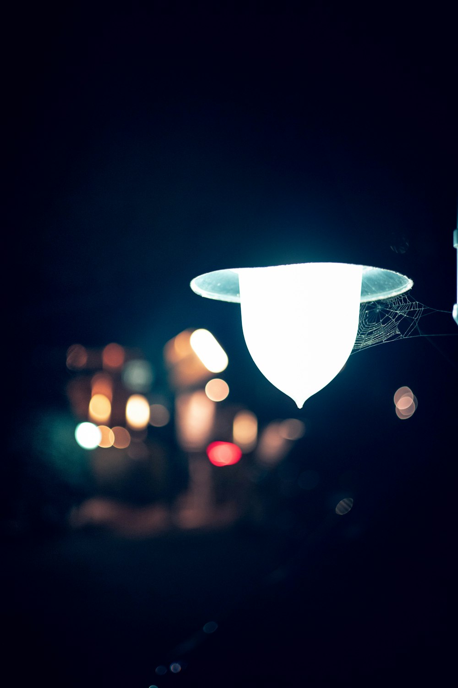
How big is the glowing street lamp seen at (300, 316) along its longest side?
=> I make the glowing street lamp seen at (300, 316) about 12.5 in.
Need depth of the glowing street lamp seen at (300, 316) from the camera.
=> Close to 32.2 in.
